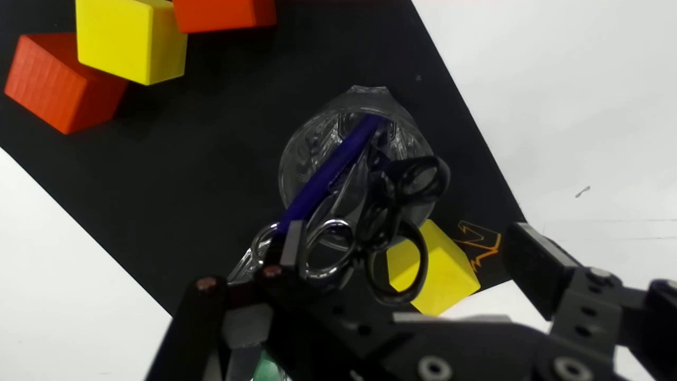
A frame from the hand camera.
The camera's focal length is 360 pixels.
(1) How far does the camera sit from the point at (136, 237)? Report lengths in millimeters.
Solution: ~366 mm
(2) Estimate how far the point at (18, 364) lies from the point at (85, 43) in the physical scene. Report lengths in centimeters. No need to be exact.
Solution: ~50 cm
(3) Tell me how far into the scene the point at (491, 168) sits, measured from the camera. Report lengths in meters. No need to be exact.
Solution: ~0.29 m
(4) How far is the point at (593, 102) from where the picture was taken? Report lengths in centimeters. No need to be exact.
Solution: ~26 cm
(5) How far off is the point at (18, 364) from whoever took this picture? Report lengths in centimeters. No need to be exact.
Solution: ~49 cm
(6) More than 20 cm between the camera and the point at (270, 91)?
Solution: Yes
